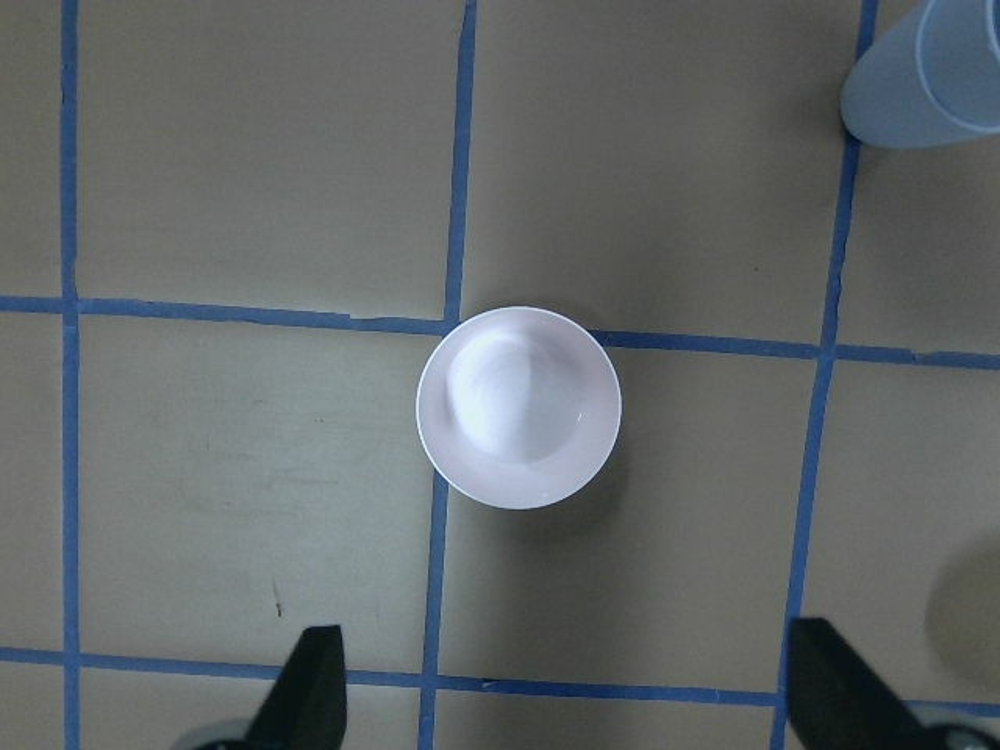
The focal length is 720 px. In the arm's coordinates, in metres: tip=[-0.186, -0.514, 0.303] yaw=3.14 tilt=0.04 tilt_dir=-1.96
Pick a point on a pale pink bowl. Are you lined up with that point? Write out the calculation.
Pale pink bowl: at (519, 407)
Going straight down, the gripper lands at: (520, 431)
Error right in the image ≈ 0.000 m
Error up in the image ≈ 0.016 m
Image right, in the arm's axes = (cos(yaw), sin(yaw)) = (cos(3.14), sin(3.14)) = (-1.000, 0.002)
Image up, in the arm's axes = (-sin(yaw), cos(yaw)) = (-0.002, -1.000)
Move = error right * image right + error up * image up = 0.000 * (-1.000, 0.002) + 0.016 * (-0.002, -1.000) = (0.000, -0.016) m
Target = tip + move = (-0.186, -0.514) + (0.000, -0.016) = (-0.186, -0.530) m
Length of the move = sqrt(0.000^2 + (-0.016)^2) = 0.016 m
Lined up (within 0.02 m)? 0.016 < 0.02, so yes
